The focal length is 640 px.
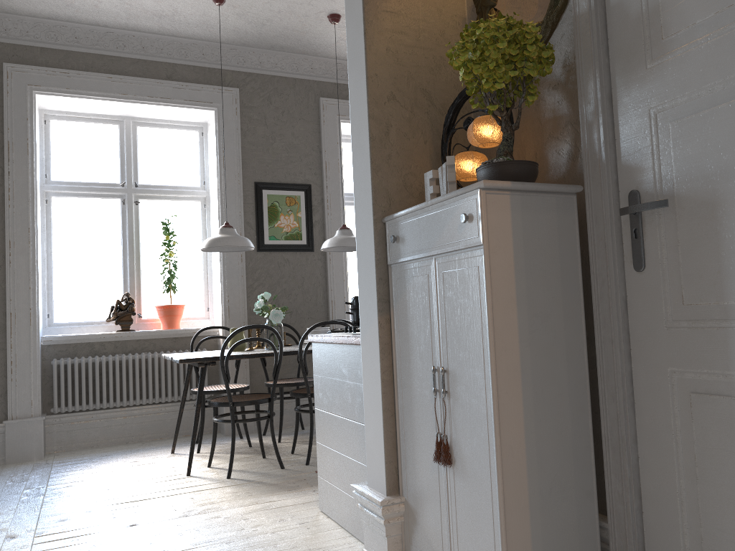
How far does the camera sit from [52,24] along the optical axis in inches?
192

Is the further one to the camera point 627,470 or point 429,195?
point 429,195

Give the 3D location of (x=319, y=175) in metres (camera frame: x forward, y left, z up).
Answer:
(5.86, 0.69, 0.92)

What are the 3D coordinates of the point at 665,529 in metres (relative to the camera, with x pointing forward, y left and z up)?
(1.71, -0.73, -0.68)

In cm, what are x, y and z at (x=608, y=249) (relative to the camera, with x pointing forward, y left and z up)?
(183, -62, 8)

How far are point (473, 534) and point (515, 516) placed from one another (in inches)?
7.2

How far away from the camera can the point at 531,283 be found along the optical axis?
1811 mm

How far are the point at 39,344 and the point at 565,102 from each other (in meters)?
4.34

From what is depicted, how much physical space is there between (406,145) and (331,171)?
356cm

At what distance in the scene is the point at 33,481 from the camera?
399 cm

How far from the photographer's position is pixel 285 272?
18.5 ft

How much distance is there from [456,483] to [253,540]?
4.04 ft

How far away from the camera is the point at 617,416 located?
5.93 ft

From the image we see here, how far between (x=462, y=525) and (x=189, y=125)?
4.85 metres

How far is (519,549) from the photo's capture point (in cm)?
172

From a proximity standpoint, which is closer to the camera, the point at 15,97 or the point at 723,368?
the point at 723,368

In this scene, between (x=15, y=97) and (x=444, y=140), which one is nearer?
(x=444, y=140)

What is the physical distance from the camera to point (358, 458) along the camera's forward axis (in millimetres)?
2633

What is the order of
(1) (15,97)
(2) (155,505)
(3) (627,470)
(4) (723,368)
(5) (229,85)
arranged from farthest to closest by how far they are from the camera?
1. (5) (229,85)
2. (1) (15,97)
3. (2) (155,505)
4. (3) (627,470)
5. (4) (723,368)

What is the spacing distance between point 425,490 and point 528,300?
760 mm

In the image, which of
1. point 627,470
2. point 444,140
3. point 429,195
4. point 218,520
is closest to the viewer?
point 627,470

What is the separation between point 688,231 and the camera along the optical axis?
1.63m

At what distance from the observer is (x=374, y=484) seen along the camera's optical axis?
236cm
